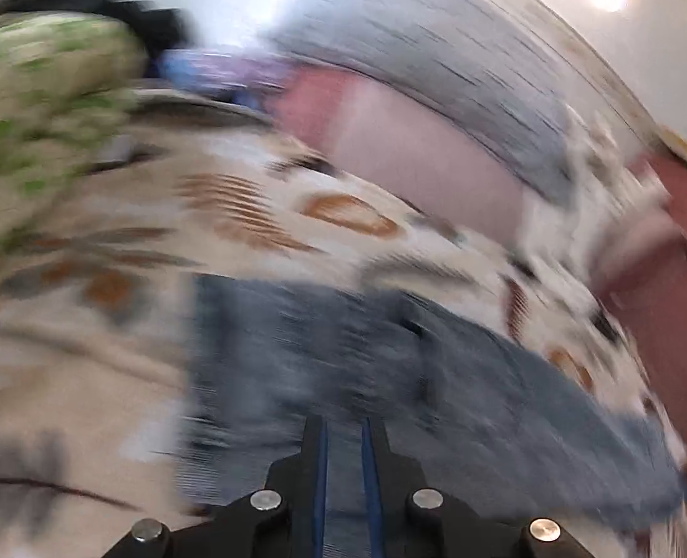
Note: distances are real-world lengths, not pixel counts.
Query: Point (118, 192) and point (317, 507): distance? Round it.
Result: About 14 in, straight-line.
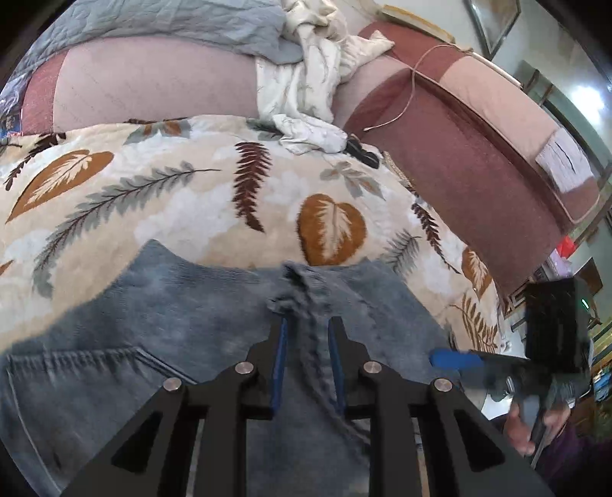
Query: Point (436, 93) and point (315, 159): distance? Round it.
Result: About 20 in, straight-line.
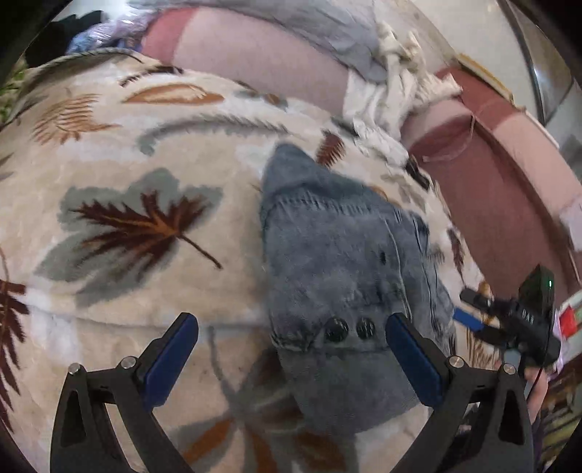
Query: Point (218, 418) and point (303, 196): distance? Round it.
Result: About 6 in, straight-line.
